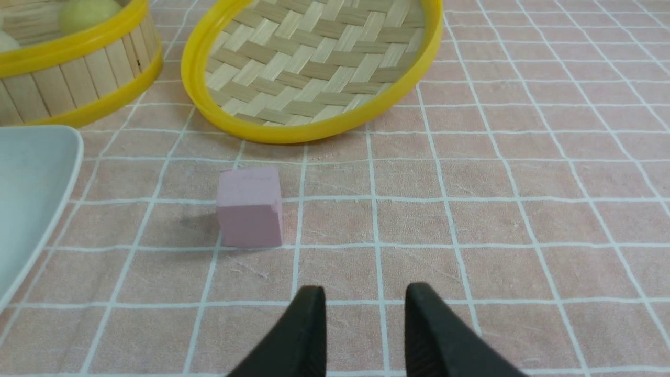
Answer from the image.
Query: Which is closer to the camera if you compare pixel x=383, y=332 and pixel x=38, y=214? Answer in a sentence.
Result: I'd say pixel x=383, y=332.
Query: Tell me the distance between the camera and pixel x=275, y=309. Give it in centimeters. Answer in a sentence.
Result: I'd say 25 cm.
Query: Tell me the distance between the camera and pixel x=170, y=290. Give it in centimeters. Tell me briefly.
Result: Roughly 26 cm from the viewpoint.
